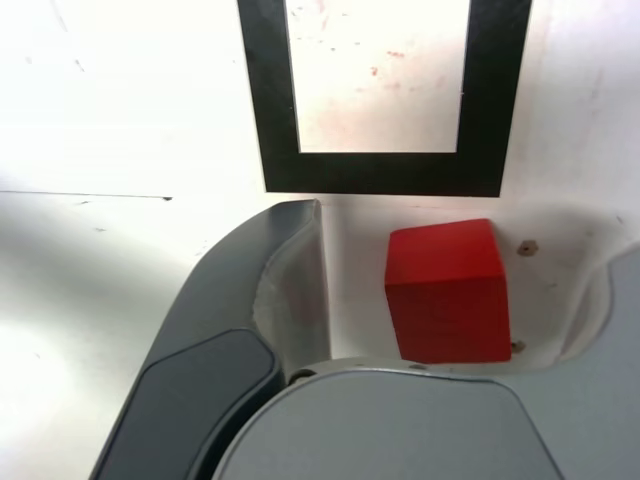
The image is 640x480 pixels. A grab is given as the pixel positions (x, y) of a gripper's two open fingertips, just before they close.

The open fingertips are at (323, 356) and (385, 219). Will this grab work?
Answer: No

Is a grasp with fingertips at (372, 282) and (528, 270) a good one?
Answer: Yes

